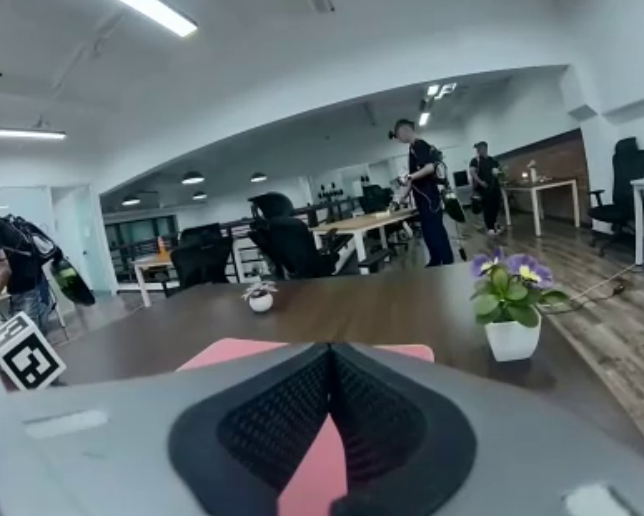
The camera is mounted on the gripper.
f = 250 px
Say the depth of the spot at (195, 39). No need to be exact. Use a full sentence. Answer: Along the camera's viewing axis, the spot at (195, 39) is 2.33 metres out.
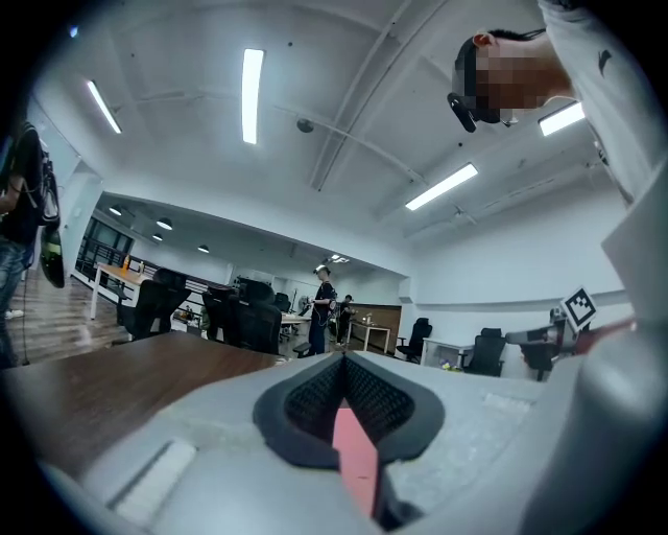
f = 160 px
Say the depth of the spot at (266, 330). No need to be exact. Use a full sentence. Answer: Along the camera's viewing axis, the spot at (266, 330) is 0.96 metres out.
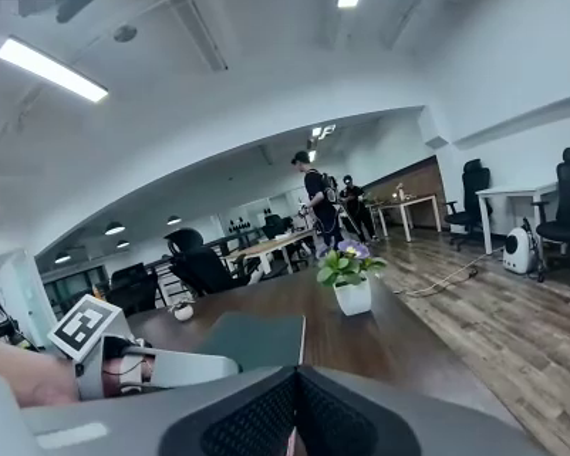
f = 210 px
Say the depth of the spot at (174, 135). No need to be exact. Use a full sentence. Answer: Along the camera's viewing axis, the spot at (174, 135) is 2.84 metres out.
